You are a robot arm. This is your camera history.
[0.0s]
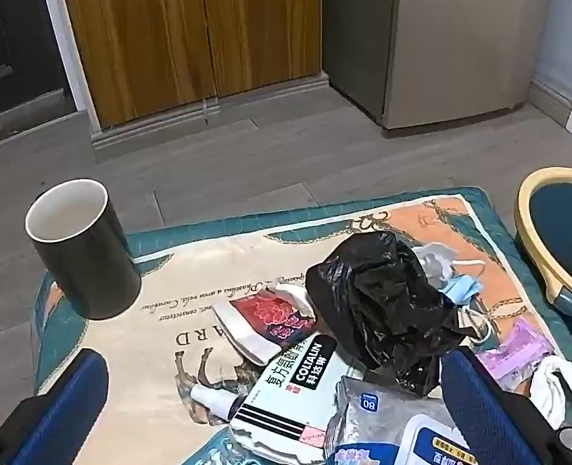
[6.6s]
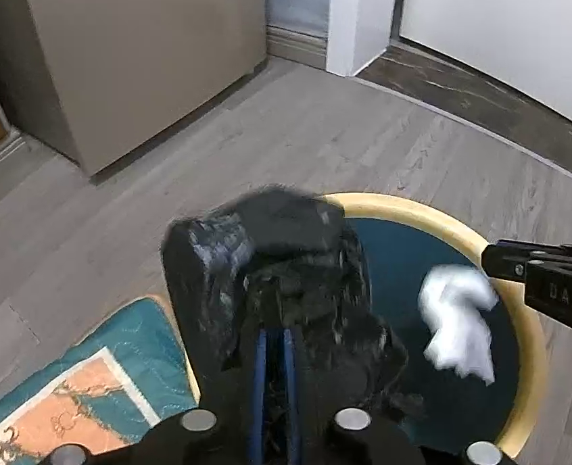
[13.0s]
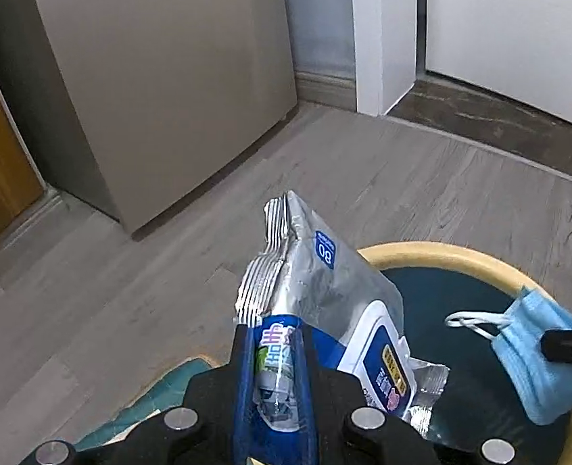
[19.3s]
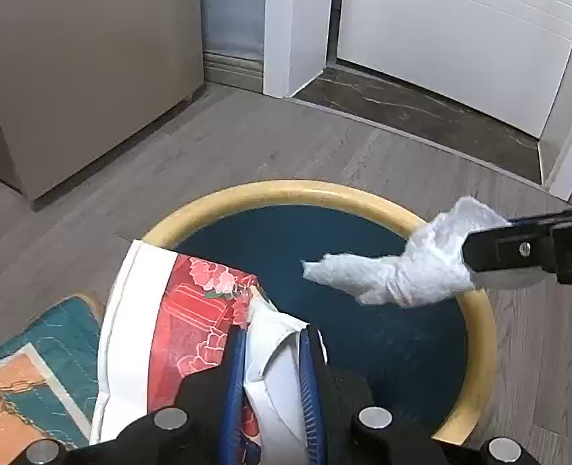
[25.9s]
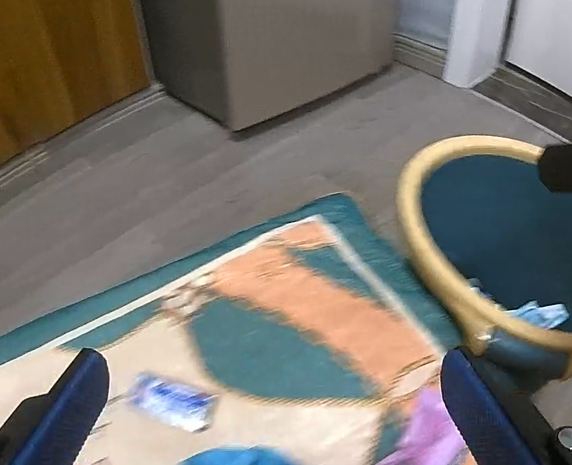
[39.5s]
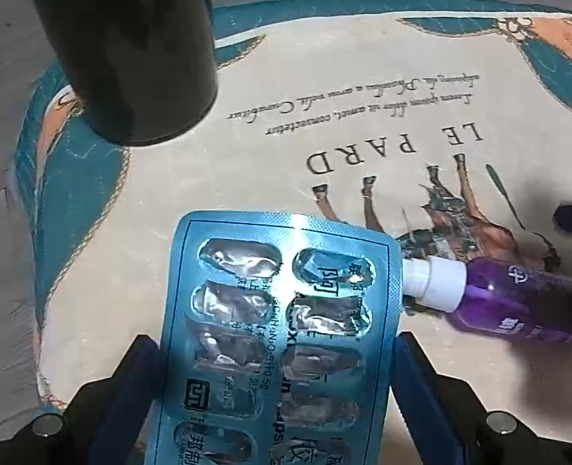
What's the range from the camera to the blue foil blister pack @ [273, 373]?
10.8 cm
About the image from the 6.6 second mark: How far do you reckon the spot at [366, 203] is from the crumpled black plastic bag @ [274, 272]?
20.5 cm
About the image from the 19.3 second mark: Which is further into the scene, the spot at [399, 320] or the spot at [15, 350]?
The spot at [399, 320]
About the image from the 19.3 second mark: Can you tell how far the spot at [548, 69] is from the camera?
89.3 cm
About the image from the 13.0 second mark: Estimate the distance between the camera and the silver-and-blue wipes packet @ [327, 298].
14.5 cm
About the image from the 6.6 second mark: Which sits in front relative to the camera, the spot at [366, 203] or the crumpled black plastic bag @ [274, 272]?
The crumpled black plastic bag @ [274, 272]
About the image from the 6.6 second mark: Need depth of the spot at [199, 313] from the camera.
15.1 cm
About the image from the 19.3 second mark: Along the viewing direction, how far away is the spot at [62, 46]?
59.2 cm
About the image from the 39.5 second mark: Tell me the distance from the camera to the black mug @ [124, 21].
14.1 cm
